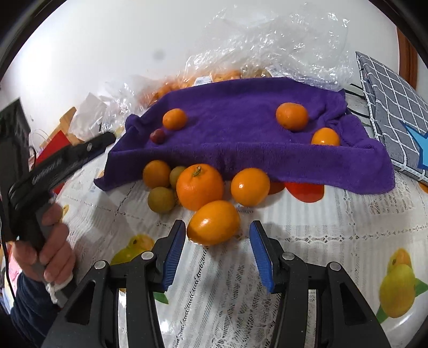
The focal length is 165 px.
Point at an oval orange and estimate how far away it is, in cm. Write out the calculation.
Location: (213, 222)
Endpoints: (205, 204), (220, 243)
Size in the image = sqrt((220 - 205)^2 + (243 - 204)^2) = 42 px
Real size: about 3.0 cm
Distance = focal length * real size / size in the image = 165 * 3.0 / 42 = 11.8 cm
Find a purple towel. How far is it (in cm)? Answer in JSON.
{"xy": [240, 123], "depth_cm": 22.0}
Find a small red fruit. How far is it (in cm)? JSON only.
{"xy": [158, 135], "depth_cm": 23.0}
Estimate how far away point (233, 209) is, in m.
0.116
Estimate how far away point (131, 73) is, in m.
0.454
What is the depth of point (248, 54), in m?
0.300
